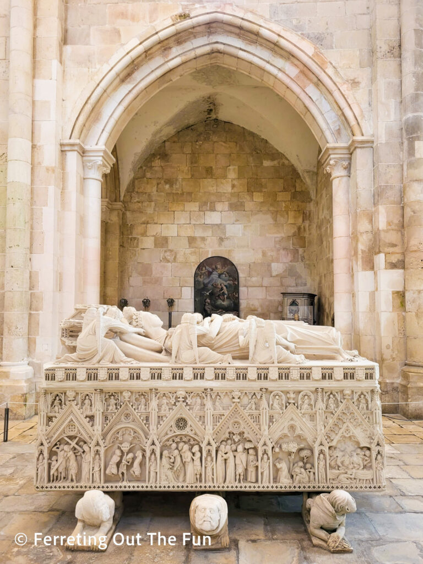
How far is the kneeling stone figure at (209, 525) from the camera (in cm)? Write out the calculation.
Opposite edges: (209, 493), (209, 549)
Physical size ≈ 33.5 cm
Size in pixels = 549 − 493 = 56 px
Focal length ≈ 440 px
Distance from the camera = focal length × physical size ÷ size in pixels = 440 × 33.5 ÷ 56 = 263.2 cm
